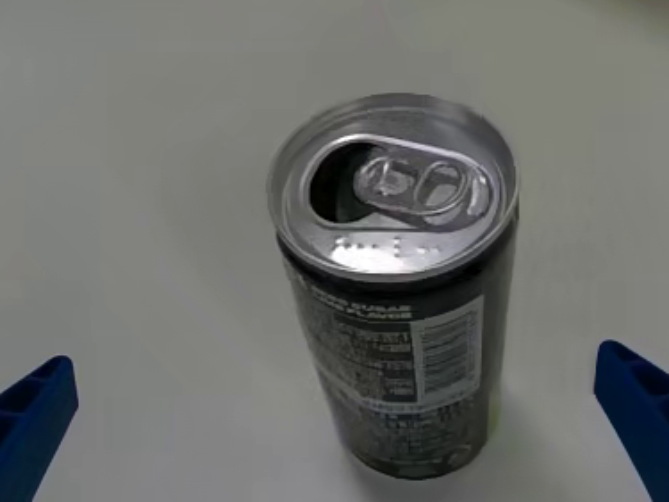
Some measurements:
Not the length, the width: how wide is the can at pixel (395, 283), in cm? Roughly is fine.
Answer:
5
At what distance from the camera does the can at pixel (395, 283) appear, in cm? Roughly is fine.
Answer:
13
